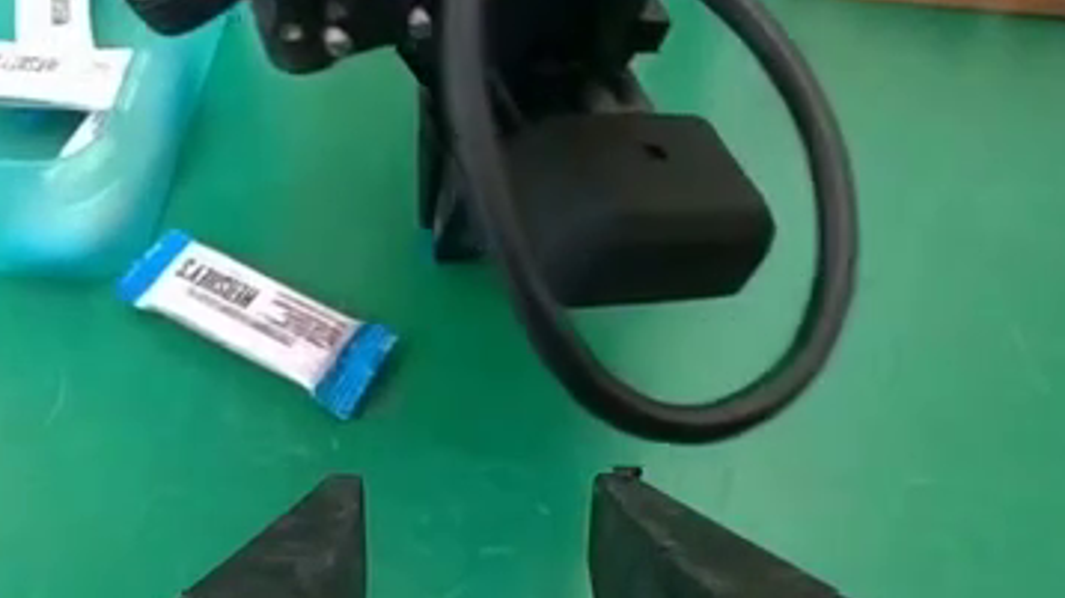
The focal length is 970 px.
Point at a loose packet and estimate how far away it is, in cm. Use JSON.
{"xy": [260, 322], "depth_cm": 31.1}
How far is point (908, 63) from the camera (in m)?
0.369
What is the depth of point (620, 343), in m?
0.310
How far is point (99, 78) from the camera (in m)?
0.360
